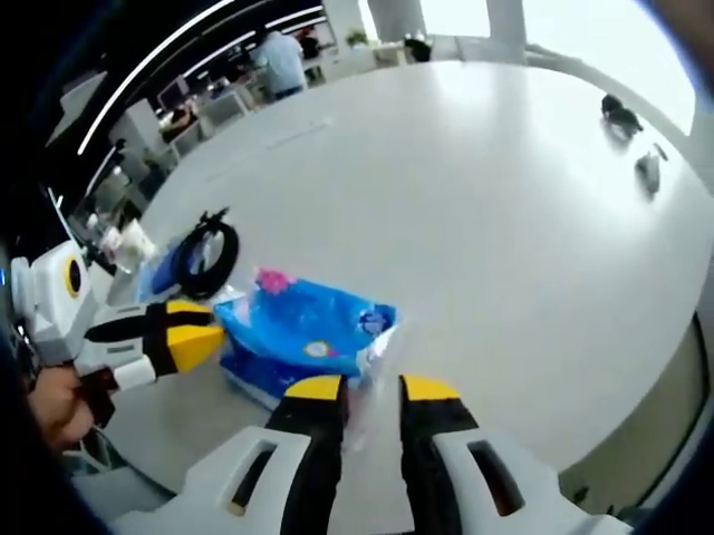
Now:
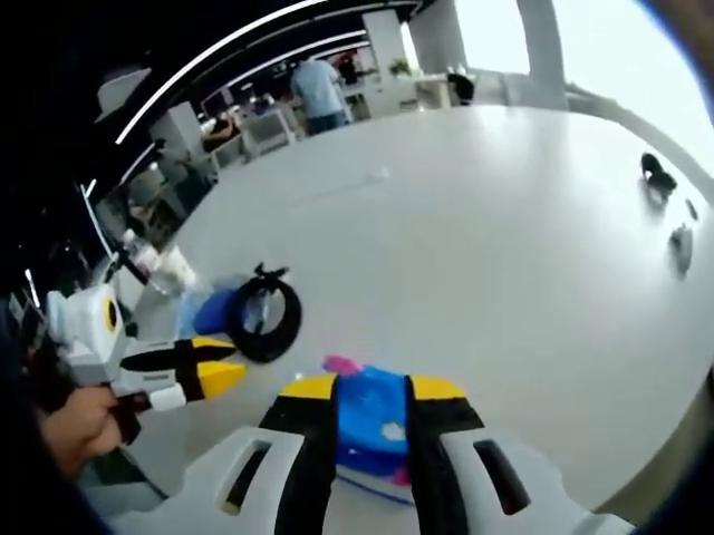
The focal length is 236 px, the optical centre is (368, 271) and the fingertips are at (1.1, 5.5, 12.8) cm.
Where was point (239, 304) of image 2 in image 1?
[186, 253]
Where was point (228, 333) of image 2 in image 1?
[178, 282]
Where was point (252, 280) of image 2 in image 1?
[197, 227]
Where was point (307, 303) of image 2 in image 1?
[246, 238]
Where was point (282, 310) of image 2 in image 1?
[221, 246]
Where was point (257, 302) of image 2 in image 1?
[201, 247]
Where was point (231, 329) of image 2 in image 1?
[179, 277]
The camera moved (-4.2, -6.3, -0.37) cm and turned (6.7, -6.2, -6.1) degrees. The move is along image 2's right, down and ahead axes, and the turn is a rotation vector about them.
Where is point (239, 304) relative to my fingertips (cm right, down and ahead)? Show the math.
In image 1: (186, 253)
Lens distortion: too large to triangulate
Depth by eye: about 27.4 cm
Right of the camera: about -16.9 cm
Down from the camera: about 4.4 cm
From the fingertips = (right, down, depth) - fingertips = (-16.9, 4.4, 27.4) - (1.1, 5.5, 12.8) = (-18.0, -1.1, 14.6) cm
Is that point where the fingertips would close? no
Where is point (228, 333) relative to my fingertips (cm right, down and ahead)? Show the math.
In image 1: (178, 282)
Lens distortion: too large to triangulate
Depth by eye: about 25.4 cm
Right of the camera: about -17.8 cm
Down from the camera: about 7.9 cm
From the fingertips = (right, down, depth) - fingertips = (-17.8, 7.9, 25.4) - (1.1, 5.5, 12.8) = (-18.9, 2.4, 12.6) cm
Is that point where the fingertips would close? no
